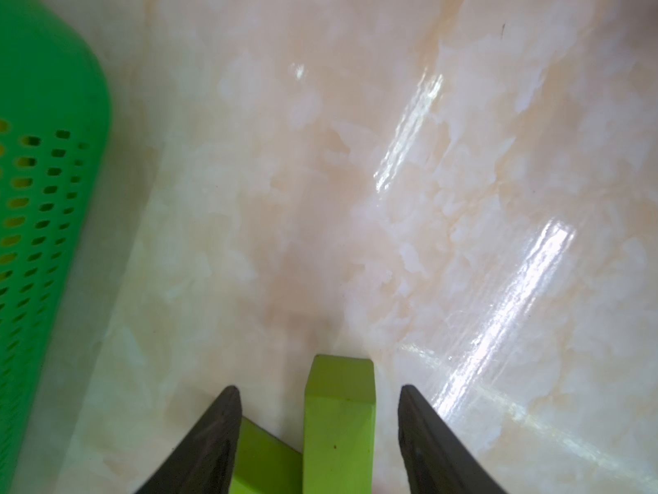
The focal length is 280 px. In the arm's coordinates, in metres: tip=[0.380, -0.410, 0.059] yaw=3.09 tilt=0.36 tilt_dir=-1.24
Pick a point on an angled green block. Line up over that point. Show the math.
Angled green block: at (339, 423)
Where the gripper would land: (333, 338)
Error right in the picture: about 0.005 m
Error up in the picture: about -0.021 m
Picture right, in the arm's axes = (cos(yaw), sin(yaw)) = (cos(3.09), sin(3.09)) = (-0.999, 0.052)
Picture up, in the arm's axes = (-sin(yaw), cos(yaw)) = (-0.052, -0.999)
Move = error right * picture right + error up * picture up = 0.005 * (-0.999, 0.052) + (-0.021) * (-0.052, -0.999) = (-0.004, 0.021) m
Target = tip + move = (0.380, -0.410) + (-0.004, 0.021) = (0.376, -0.389) m
Distance to move = sqrt((-0.004)^2 + 0.021^2) = 0.021 m
Lined up before moving (within 0.02 m)? 0.021 >= 0.02, so no
